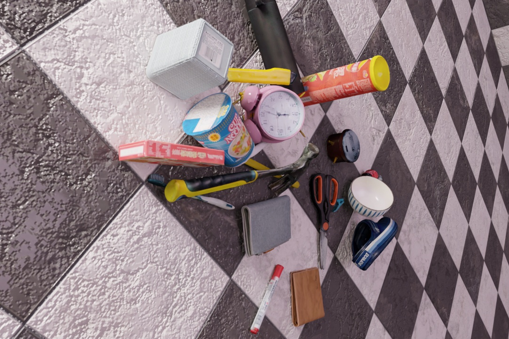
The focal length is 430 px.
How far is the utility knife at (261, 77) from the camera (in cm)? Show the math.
Opposite edges: (227, 73), (295, 76)
Physical size across the view ~ 13.5 cm
Size in pixels = sqrt((295 - 227)**2 + (76 - 73)**2) = 68 px
Distance from the camera = focal length * physical size / size in pixels = 430 * 13.5 / 68 = 85.4 cm
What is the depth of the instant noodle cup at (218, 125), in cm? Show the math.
Opposite edges: (193, 105), (251, 153)
Physical size across the view ~ 13.3 cm
Size in pixels = sqrt((251 - 193)**2 + (153 - 105)**2) = 75 px
Distance from the camera = focal length * physical size / size in pixels = 430 * 13.3 / 75 = 76.3 cm
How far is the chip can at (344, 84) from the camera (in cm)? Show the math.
Opposite edges: (300, 95), (390, 77)
Physical size across the view ~ 20.0 cm
Size in pixels = sqrt((390 - 300)**2 + (95 - 77)**2) = 92 px
Distance from the camera = focal length * physical size / size in pixels = 430 * 20.0 / 92 = 93.5 cm
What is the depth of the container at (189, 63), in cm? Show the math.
Opposite edges: (149, 58), (231, 58)
Physical size across the view ~ 13.4 cm
Size in pixels = 231 - 149 = 82 px
Distance from the camera = focal length * physical size / size in pixels = 430 * 13.4 / 82 = 70.3 cm
